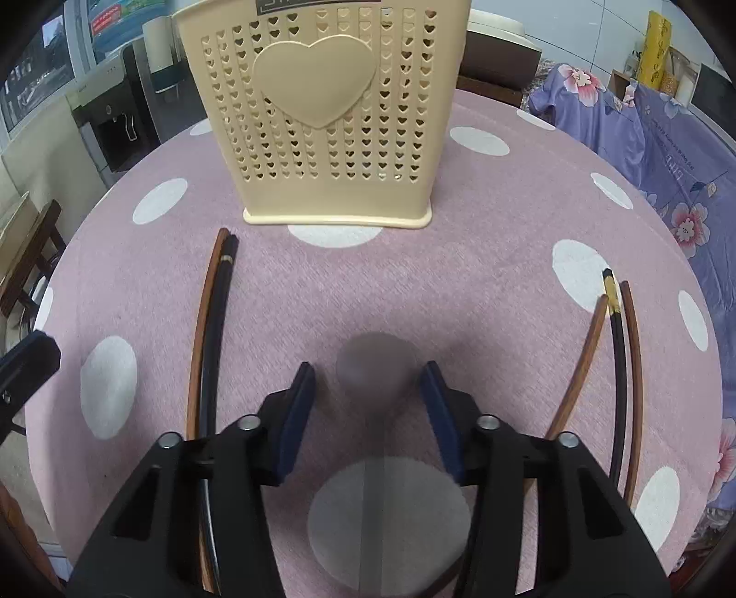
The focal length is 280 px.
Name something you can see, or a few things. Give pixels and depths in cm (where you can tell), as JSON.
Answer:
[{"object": "purple floral cloth", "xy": [666, 152]}, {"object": "cream plastic utensil holder", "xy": [323, 114], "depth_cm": 11.7}, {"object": "pink dotted tablecloth", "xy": [482, 284], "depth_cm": 15.5}, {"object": "grey spoon", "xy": [377, 354], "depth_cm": 12.9}]

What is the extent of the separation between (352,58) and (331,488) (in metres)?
0.185

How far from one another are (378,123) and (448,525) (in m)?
0.189

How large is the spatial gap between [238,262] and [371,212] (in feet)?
0.298

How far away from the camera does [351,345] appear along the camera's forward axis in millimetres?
134

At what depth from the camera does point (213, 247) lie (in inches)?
6.85

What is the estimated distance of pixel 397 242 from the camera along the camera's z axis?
17.3 cm

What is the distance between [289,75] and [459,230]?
14.0 cm

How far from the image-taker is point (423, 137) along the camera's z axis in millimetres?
126

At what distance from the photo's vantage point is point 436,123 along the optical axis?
0.389ft

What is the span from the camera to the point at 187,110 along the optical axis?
61.6 centimetres

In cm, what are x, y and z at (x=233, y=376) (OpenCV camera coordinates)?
(-6.7, 4.0, 12.6)

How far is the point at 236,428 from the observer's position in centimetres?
7.1

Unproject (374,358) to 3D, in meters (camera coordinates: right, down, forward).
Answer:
(0.003, 0.028, 0.128)

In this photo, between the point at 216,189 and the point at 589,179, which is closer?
the point at 216,189

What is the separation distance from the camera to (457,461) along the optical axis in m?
0.066

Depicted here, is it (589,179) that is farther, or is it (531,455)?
(589,179)

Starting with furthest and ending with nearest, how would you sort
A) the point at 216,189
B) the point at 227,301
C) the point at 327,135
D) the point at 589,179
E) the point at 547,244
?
the point at 589,179 → the point at 216,189 → the point at 547,244 → the point at 227,301 → the point at 327,135
